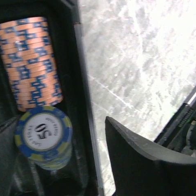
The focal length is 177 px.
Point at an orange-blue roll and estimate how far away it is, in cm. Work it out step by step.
Position in the image: (30, 61)
Edge pixels: (18, 19), (38, 106)
Apparent span = √((38 − 18)² + (106 − 19)²) = 89 px
Real span ≈ 6.3 cm
Distance = focal length × real span ÷ apparent span = 177 × 6.3 ÷ 89 = 12.5 cm
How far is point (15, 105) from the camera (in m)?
0.152
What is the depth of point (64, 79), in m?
0.152
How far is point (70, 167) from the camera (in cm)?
19.4
